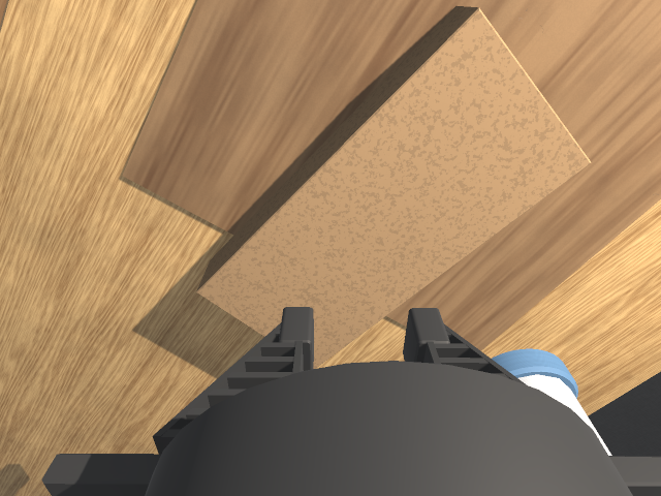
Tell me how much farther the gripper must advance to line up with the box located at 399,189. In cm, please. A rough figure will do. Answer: ~12 cm
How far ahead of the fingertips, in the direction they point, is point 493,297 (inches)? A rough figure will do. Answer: ~6 in
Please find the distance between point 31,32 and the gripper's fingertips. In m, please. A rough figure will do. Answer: ~0.24 m
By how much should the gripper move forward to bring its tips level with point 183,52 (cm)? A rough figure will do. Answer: ~16 cm
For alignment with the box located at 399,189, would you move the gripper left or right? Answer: right
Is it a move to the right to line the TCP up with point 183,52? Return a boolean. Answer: false
